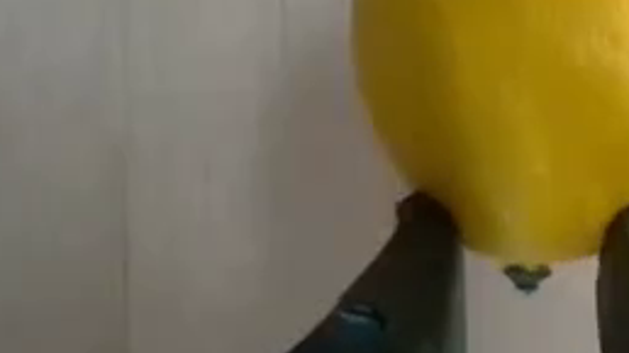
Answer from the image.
Operator: From where this photo was taken, how far away is the spot at (103, 269)? Measure in cm. A rough figure will do.
Robot: approximately 14cm
Operator: Distance of the spot at (115, 215) relative to the spot at (1, 351)? Measure in cm. A rough figure will do.
Robot: approximately 3cm
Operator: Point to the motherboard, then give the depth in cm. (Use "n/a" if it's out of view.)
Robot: n/a
